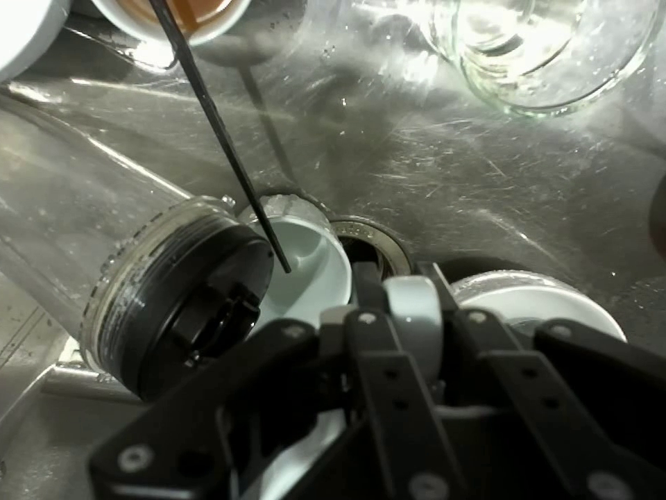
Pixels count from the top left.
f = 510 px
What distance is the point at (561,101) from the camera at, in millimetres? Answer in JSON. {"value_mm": 234}
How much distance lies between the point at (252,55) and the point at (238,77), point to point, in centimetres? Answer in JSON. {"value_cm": 1.7}
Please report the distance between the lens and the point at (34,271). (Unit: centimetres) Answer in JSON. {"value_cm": 23.4}
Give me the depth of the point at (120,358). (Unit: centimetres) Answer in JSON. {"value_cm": 21.6}
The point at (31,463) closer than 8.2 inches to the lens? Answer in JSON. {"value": false}
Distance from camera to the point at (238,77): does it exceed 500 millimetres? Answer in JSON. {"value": false}
